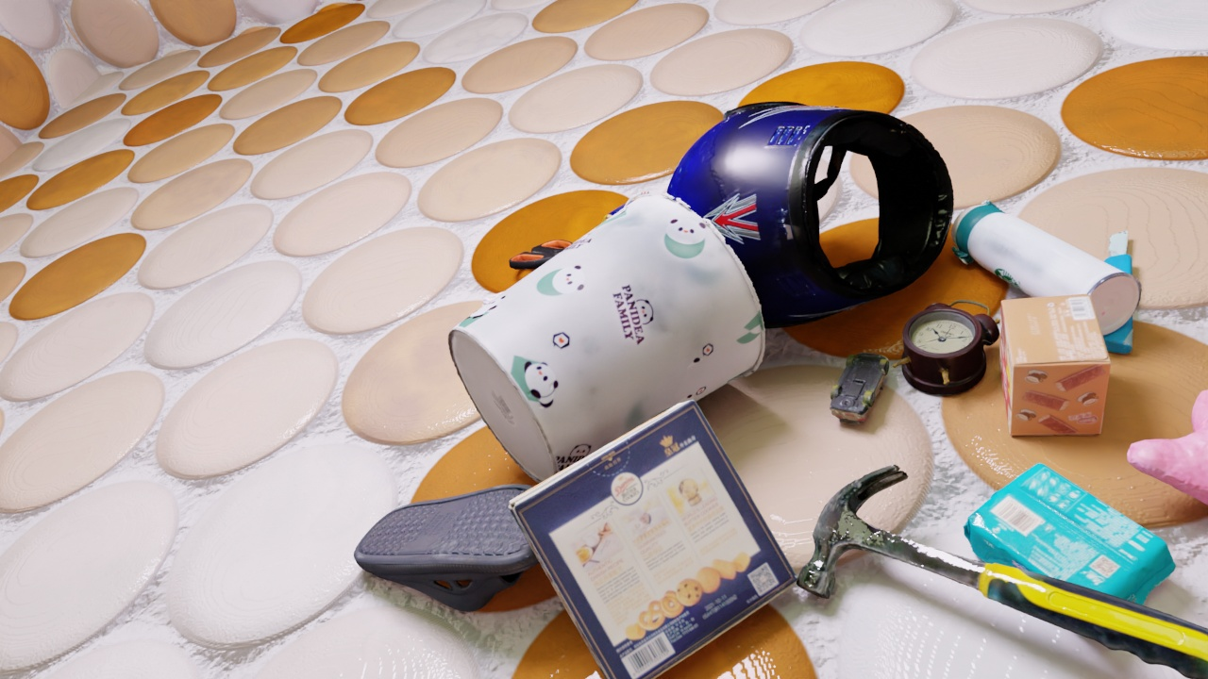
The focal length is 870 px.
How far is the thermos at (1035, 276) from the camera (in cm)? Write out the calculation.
Opposite edges: (956, 221), (1134, 311)
Physical size parallel to the image plane ≈ 21.4 cm
Apparent size = √((1134 − 956)² + (311 − 221)²) = 199 px
Distance = focal length × physical size ÷ apparent size = 870 × 21.4 ÷ 199 = 93.6 cm
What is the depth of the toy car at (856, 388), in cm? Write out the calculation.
Opposite edges: (873, 353), (843, 422)
Physical size parallel to the image plane ≈ 7.7 cm
Apparent size = √((873 − 843)² + (422 − 353)²) = 75 px
Distance = focal length × physical size ÷ apparent size = 870 × 7.7 ÷ 75 = 89.3 cm
